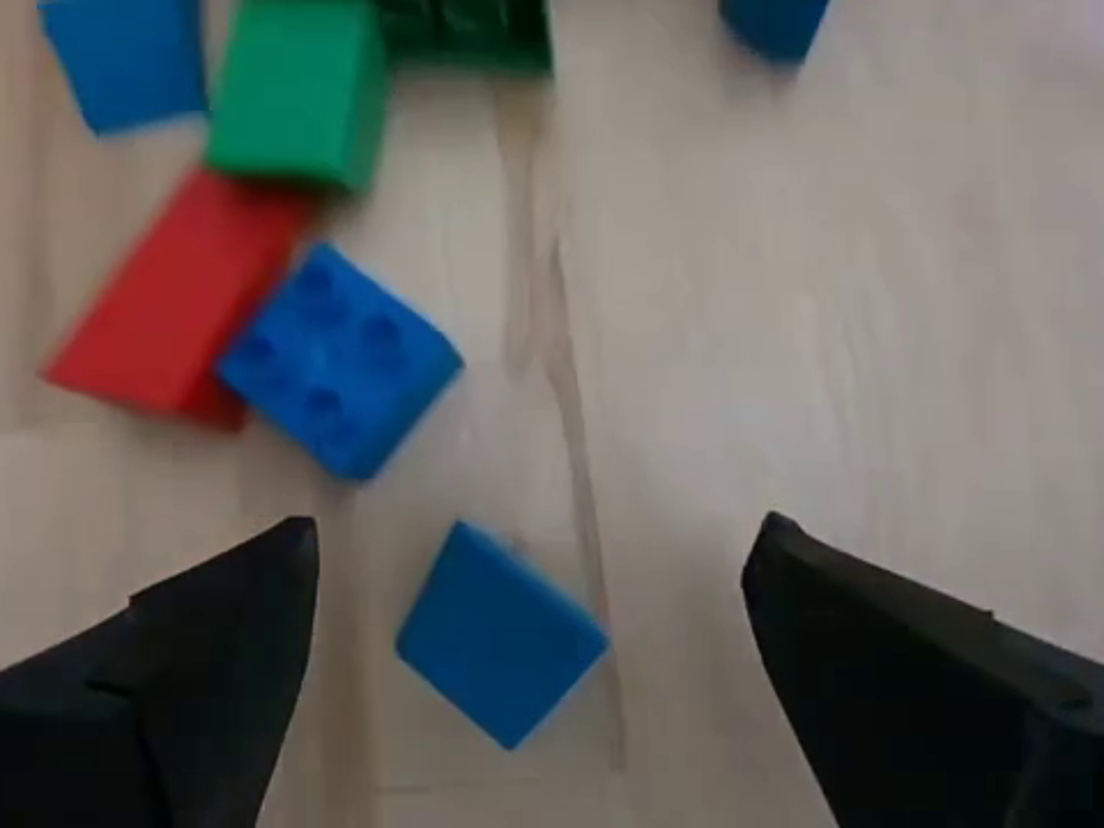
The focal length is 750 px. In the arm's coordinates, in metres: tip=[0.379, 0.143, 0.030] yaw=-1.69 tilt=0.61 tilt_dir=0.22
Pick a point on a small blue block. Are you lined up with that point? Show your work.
Small blue block: at (502, 633)
Spot straight below the gripper: (564, 551)
Error right in the picture: about -0.011 m
Error up in the picture: about -0.014 m
Picture right, in the arm's axes = (cos(yaw), sin(yaw)) = (cos(-1.69), sin(-1.69)) = (-0.119, -0.993)
Picture up, in the arm's axes = (-sin(yaw), cos(yaw)) = (0.993, -0.119)
Move = error right * picture right + error up * picture up = -0.011 * (-0.119, -0.993) + (-0.014) * (0.993, -0.119) = (-0.013, 0.013) m
New position = tip + move = (0.379, 0.143) + (-0.013, 0.013) = (0.366, 0.156) m
Distance to move = sqrt((-0.013)^2 + 0.013^2) = 0.018 m
Lined up (within 0.02 m)? 0.018 < 0.02, so yes
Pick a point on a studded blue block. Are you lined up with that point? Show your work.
Studded blue block: at (334, 359)
Spot straight below the gripper: (564, 551)
Error right in the picture: about -0.040 m
Error up in the picture: about 0.034 m
Picture right, in the arm's axes = (cos(yaw), sin(yaw)) = (cos(-1.69), sin(-1.69)) = (-0.119, -0.993)
Picture up, in the arm's axes = (-sin(yaw), cos(yaw)) = (0.993, -0.119)
Move = error right * picture right + error up * picture up = -0.040 * (-0.119, -0.993) + 0.034 * (0.993, -0.119) = (0.039, 0.036) m
New position = tip + move = (0.379, 0.143) + (0.039, 0.036) = (0.418, 0.179) m
Distance to move = sqrt(0.039^2 + 0.036^2) = 0.053 m
Lined up (within 0.02 m)? 0.053 >= 0.02, so no
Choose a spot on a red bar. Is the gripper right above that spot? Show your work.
Red bar: at (175, 300)
Spot straight below the gripper: (564, 551)
Error right in the picture: about -0.076 m
Error up in the picture: about 0.050 m
Picture right, in the arm's axes = (cos(yaw), sin(yaw)) = (cos(-1.69), sin(-1.69)) = (-0.119, -0.993)
Picture up, in the arm's axes = (-sin(yaw), cos(yaw)) = (0.993, -0.119)
Move = error right * picture right + error up * picture up = -0.076 * (-0.119, -0.993) + 0.050 * (0.993, -0.119) = (0.059, 0.070) m
New position = tip + move = (0.379, 0.143) + (0.059, 0.070) = (0.438, 0.213) m
Distance to move = sqrt(0.059^2 + 0.070^2) = 0.092 m
Lined up (within 0.02 m)? 0.092 >= 0.02, so no
